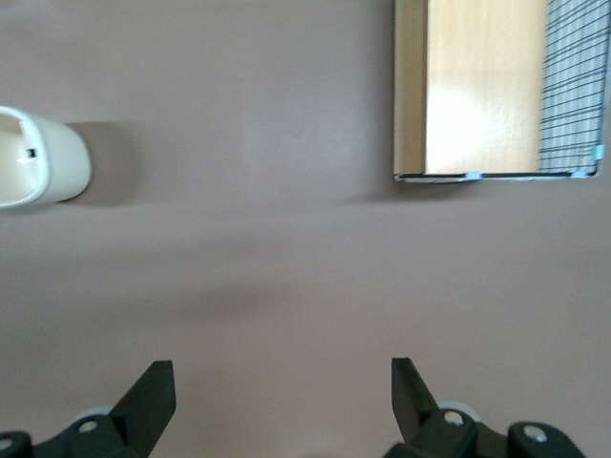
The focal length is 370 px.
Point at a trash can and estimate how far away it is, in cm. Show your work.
Location: (45, 164)
Edges: (45, 119), (45, 202)
Size in the image = 202 - 119 = 83 px
True size ≈ 11.6 cm
Depth = focal length × true size / size in the image = 370 × 11.6 / 83 = 51.7 cm
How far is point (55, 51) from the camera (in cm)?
58.5
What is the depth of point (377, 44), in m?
0.61
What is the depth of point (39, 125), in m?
0.49
